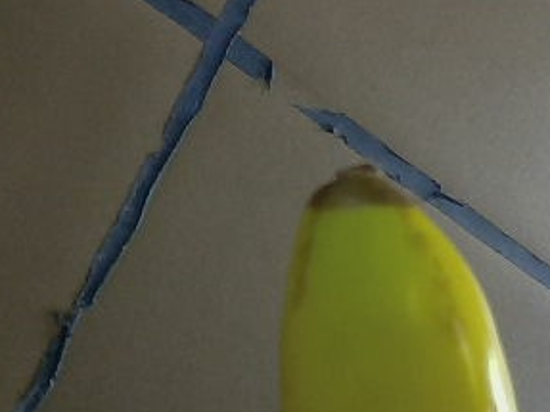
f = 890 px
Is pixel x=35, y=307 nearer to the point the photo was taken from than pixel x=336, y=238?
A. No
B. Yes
A
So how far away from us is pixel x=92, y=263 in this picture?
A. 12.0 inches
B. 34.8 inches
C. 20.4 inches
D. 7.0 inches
A
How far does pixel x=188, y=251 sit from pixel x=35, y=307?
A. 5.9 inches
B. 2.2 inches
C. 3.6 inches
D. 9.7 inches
B
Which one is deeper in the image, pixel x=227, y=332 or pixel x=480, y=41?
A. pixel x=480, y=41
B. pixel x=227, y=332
A
